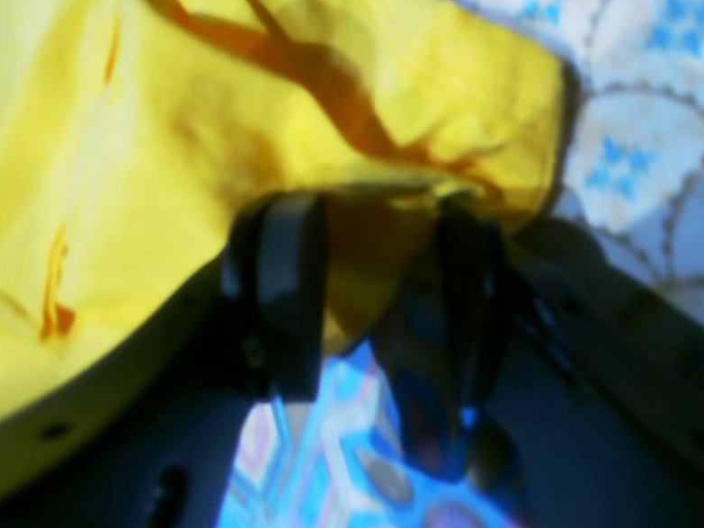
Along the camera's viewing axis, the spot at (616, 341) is 6.8cm out.
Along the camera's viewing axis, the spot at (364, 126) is 11.9cm out.
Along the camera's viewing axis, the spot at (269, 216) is 9.0cm out.
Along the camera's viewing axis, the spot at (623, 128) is 9.6cm out.
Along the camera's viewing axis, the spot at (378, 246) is 10.9cm out.
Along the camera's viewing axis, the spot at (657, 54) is 9.3cm out.
